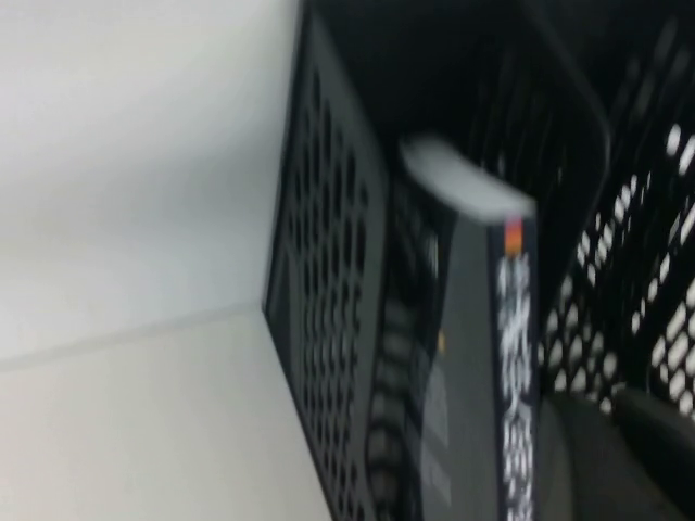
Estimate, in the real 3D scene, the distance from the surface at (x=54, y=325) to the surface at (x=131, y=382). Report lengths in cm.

6.6

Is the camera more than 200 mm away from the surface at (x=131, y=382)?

yes

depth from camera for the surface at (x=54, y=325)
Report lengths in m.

0.452

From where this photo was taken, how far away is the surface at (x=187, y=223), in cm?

40.1

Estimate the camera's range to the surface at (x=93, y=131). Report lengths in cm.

30.8

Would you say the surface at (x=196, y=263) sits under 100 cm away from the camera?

yes

